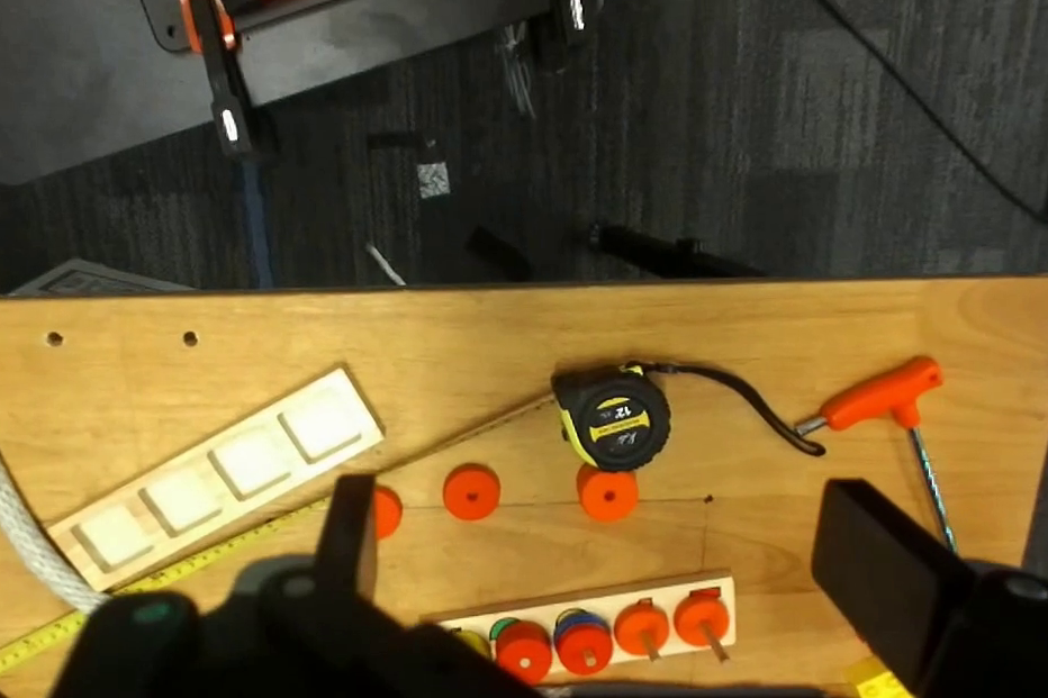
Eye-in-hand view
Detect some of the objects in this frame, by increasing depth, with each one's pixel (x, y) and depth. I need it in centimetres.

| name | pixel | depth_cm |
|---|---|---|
| yellow black tape measure | [616, 418] | 49.2 |
| orange handle hex key | [896, 392] | 51.1 |
| orange disc | [471, 492] | 52.5 |
| wooden peg board | [165, 511] | 52.7 |
| orange disc | [607, 497] | 52.7 |
| orange disc | [523, 649] | 54.2 |
| orange disc | [587, 649] | 54.4 |
| orange disc | [641, 628] | 55.0 |
| orange disc | [697, 612] | 55.1 |
| wooden peg board | [666, 594] | 55.4 |

